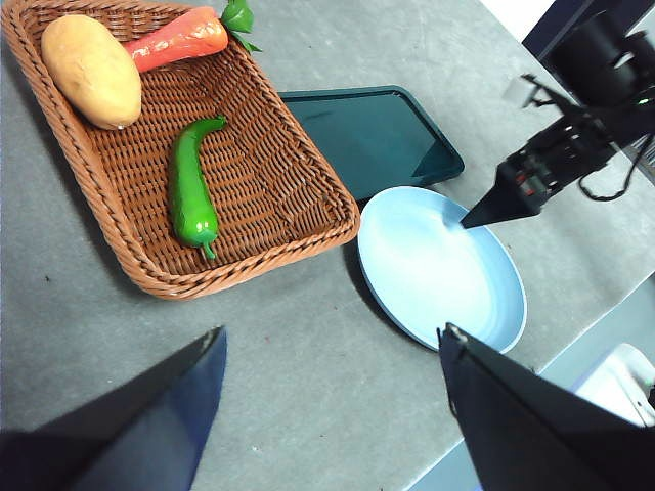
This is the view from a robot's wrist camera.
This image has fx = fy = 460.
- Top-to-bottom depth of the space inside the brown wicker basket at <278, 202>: 2 inches
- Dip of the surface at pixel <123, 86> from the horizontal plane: 46°
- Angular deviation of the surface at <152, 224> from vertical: 86°
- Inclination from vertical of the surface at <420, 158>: 90°
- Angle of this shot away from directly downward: 43°
